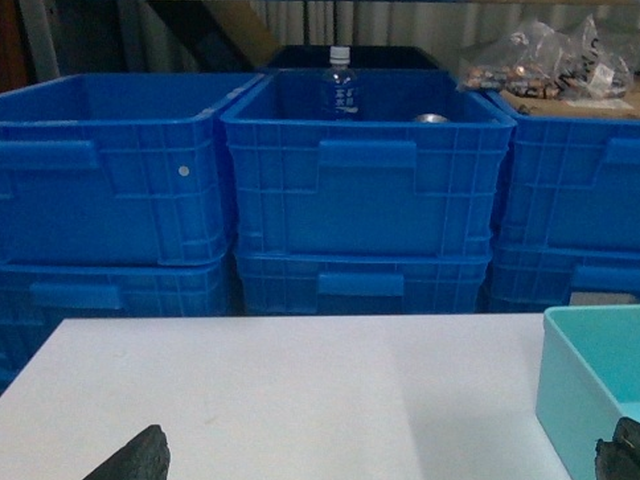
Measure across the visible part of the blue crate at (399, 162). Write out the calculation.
True span ~ 28.4 cm
Edge pixels: (234, 161), (498, 164)
Span in the image = sqrt((498 - 234)**2 + (164 - 161)**2) = 264 px
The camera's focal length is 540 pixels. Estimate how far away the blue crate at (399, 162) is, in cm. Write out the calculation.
Distance from the camera = focal length * true span / span in the image = 540 * 28.4 / 264 = 58.1 cm
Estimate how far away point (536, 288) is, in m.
0.68
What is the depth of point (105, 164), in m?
0.53
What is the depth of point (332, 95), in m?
0.83
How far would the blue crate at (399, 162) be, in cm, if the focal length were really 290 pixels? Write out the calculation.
Distance from the camera = focal length * true span / span in the image = 290 * 28.4 / 264 = 31.2 cm
